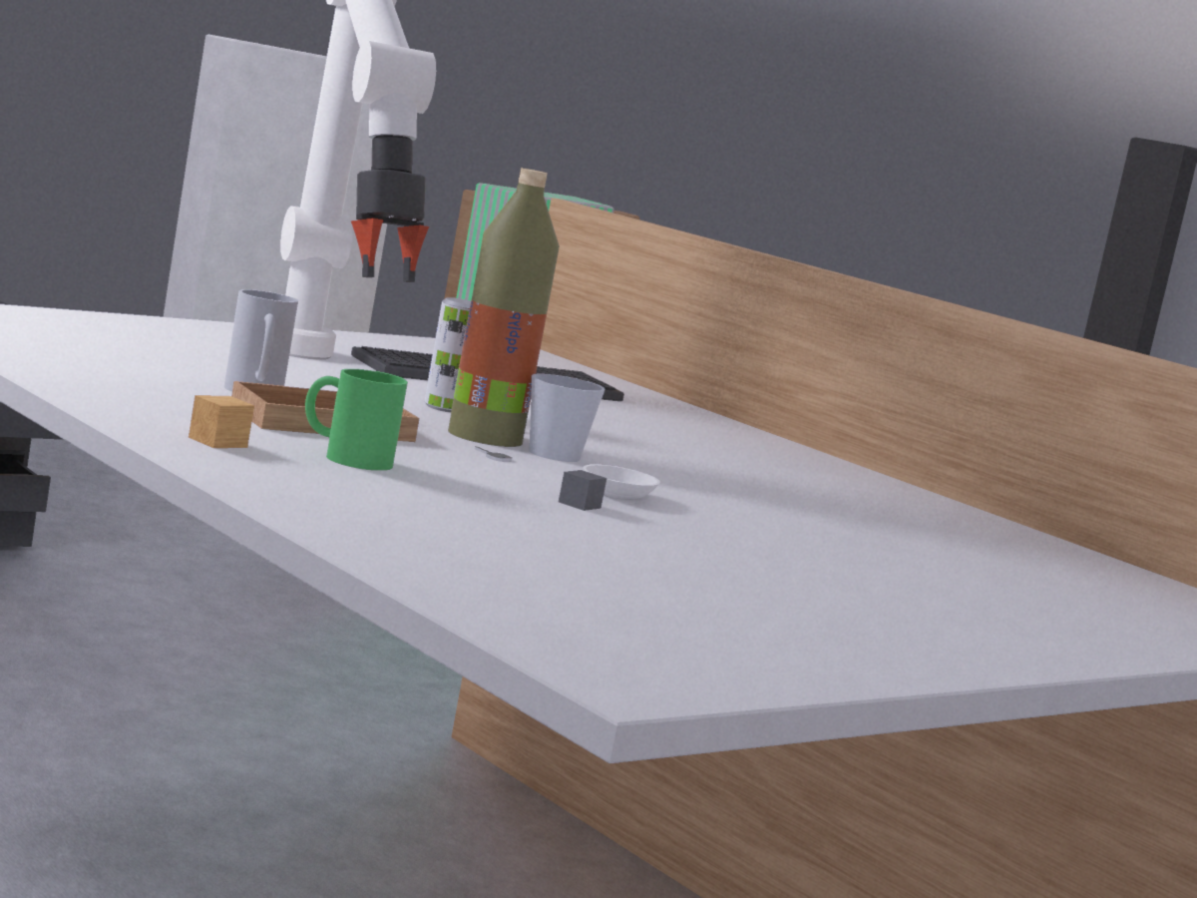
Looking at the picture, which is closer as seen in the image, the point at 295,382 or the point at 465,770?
the point at 295,382

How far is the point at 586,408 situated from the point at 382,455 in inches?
12.02

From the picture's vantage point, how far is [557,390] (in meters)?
2.166

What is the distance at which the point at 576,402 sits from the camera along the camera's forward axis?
2170mm

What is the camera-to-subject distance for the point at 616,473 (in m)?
2.100

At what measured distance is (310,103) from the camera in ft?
15.281

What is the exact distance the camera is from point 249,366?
2.211 metres

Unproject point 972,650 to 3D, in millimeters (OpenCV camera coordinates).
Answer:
(328, 176, 1704)

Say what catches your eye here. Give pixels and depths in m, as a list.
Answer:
- block (220, 421): 1.913 m

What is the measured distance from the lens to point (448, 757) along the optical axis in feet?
10.211

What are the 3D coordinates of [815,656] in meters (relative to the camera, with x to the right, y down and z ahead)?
(0.177, 0.169, 1.585)

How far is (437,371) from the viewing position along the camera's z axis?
2.351m

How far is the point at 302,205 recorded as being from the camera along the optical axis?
253.2 centimetres

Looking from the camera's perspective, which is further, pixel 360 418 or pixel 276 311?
pixel 276 311

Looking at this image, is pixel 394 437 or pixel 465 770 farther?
pixel 465 770

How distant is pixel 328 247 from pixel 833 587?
98.2cm

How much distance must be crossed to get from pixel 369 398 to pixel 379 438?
0.043 metres

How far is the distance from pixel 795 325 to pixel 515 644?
50.23 inches
